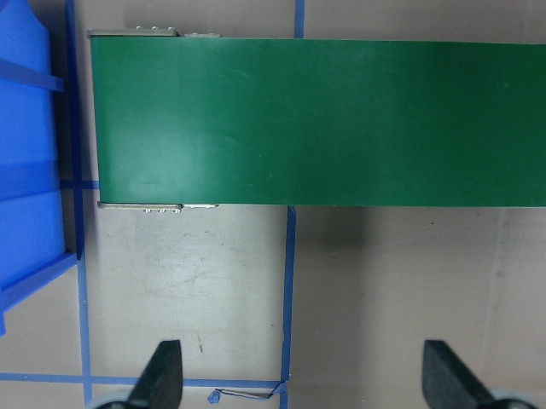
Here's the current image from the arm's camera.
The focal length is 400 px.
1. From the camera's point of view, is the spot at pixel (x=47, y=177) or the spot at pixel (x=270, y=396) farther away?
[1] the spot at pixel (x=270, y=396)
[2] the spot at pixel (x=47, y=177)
1
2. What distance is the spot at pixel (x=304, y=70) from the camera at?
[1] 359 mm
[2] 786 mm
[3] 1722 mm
1
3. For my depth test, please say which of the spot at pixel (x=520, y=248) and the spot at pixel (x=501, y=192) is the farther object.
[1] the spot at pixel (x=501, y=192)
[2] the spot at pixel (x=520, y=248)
2
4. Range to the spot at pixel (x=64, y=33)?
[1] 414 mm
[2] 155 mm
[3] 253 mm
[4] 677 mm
1
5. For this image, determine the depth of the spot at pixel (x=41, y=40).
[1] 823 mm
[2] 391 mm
2
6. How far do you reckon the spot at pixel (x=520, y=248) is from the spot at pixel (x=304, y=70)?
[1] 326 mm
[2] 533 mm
1
